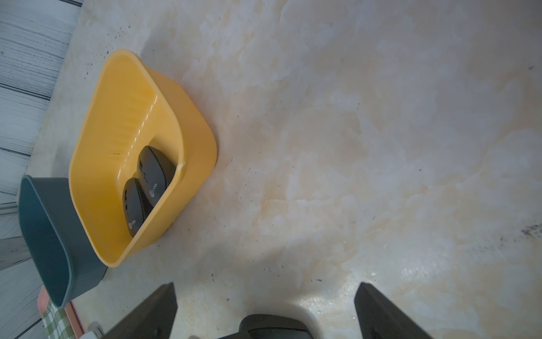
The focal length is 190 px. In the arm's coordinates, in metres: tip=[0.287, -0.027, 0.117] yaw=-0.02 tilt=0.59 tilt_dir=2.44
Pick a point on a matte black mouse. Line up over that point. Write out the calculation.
Matte black mouse: at (155, 166)
Going straight down, the gripper lands at: (317, 221)
Offset right in the picture: about -0.202 m
Offset up in the picture: about 0.045 m
Picture right, in the arm's axes = (cos(yaw), sin(yaw)) = (cos(-0.02), sin(-0.02)) = (1.000, -0.020)
Picture up, in the arm's axes = (-sin(yaw), cos(yaw)) = (0.020, 1.000)
Move = offset right * picture right + offset up * picture up = -0.202 * (1.000, -0.020) + 0.045 * (0.020, 1.000) = (-0.201, 0.049) m
Target = tip + move = (0.287, -0.027) + (-0.201, 0.049) = (0.086, 0.022) m
Distance to move = sqrt((-0.201)^2 + 0.049^2) = 0.207 m
Lined up before the move (within 0.02 m)? 0.207 >= 0.02, so no
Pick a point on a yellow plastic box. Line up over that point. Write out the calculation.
Yellow plastic box: at (142, 110)
Going straight down, the gripper lands at: (317, 221)
Offset right in the picture: about -0.248 m
Offset up in the picture: about 0.119 m
Picture right, in the arm's axes = (cos(yaw), sin(yaw)) = (cos(-0.02), sin(-0.02)) = (1.000, -0.020)
Picture up, in the arm's axes = (-sin(yaw), cos(yaw)) = (0.020, 1.000)
Move = offset right * picture right + offset up * picture up = -0.248 * (1.000, -0.020) + 0.119 * (0.020, 1.000) = (-0.246, 0.124) m
Target = tip + move = (0.287, -0.027) + (-0.246, 0.124) = (0.041, 0.097) m
Distance to move = sqrt((-0.246)^2 + 0.124^2) = 0.275 m
Lined up before the move (within 0.02 m)? 0.275 >= 0.02, so no
